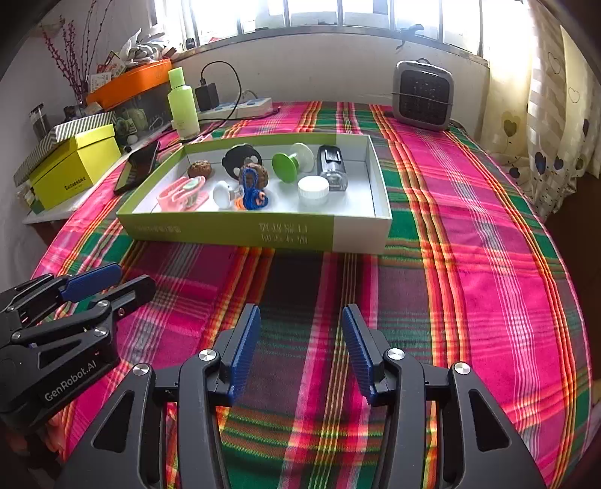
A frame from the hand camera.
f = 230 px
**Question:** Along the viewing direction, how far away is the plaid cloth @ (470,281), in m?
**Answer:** Approximately 0.139 metres

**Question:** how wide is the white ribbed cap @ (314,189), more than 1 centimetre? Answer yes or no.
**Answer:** Yes

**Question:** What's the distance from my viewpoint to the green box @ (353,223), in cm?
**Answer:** Approximately 14.3 centimetres

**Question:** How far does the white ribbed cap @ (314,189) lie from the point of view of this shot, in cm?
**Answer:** Approximately 18.8 centimetres

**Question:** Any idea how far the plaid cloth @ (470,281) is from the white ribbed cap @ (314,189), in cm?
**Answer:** Approximately 14.7 centimetres

